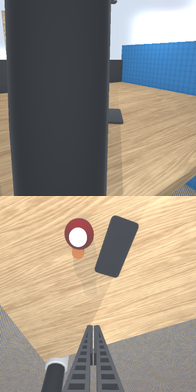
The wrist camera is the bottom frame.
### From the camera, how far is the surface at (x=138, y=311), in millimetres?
518 millimetres.

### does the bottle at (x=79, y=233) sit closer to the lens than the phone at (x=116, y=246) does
Yep.

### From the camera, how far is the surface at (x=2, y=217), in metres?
0.357 metres.

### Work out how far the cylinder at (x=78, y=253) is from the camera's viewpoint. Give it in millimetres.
388 millimetres.

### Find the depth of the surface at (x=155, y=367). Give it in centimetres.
165.0 centimetres.

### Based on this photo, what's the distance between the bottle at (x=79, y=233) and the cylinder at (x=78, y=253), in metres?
0.145 metres.

